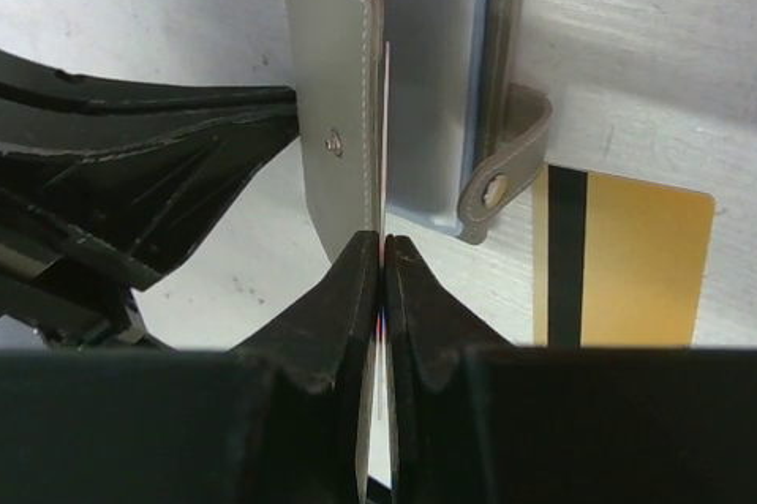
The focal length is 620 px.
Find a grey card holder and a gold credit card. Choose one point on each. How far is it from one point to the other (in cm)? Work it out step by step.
Grey card holder: at (416, 124), depth ≈ 18.3 cm
Gold credit card: at (620, 242), depth ≈ 19.7 cm
Offset across the image ≈ 7.5 cm
Depth offset = 19.7 - 18.3 = 1.4 cm
Distance = √(offset across the image² + depth offset²) = √(7.5² + 1.4²) = 7.6 cm
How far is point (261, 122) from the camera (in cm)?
22.2
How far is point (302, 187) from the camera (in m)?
0.272
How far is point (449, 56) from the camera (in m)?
0.169
